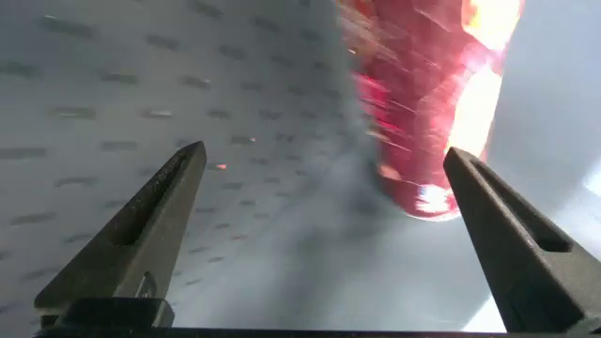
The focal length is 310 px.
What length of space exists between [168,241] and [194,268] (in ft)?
0.507

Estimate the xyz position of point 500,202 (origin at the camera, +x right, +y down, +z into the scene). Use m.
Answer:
(0.060, 0.009, 0.092)

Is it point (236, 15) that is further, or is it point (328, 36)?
point (328, 36)

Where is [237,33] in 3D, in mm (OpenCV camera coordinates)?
(-33, -74, 162)

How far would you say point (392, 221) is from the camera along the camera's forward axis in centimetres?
23.4

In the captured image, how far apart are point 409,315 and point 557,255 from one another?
0.458 ft

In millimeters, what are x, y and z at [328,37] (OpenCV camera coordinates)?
(18, -89, 202)

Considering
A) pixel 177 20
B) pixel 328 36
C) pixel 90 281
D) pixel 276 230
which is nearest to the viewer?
pixel 90 281

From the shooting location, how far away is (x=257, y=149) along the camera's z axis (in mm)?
214

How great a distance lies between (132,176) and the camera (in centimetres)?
16.5

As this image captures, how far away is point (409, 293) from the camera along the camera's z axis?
204mm

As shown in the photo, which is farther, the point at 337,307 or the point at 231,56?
the point at 337,307

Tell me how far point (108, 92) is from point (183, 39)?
0.139 feet

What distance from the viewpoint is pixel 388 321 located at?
197 millimetres

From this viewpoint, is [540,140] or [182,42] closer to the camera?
[182,42]

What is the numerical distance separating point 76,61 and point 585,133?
32.5 cm

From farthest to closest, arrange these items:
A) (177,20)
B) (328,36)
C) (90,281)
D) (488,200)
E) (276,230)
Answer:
(276,230)
(328,36)
(177,20)
(488,200)
(90,281)

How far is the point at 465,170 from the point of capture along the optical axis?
11.0 cm

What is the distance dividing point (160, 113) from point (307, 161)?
0.411 feet

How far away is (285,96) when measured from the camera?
205 mm

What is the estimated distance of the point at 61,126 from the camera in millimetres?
133

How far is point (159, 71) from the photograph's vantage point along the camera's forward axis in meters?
0.147

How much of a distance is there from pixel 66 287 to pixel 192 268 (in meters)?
0.175
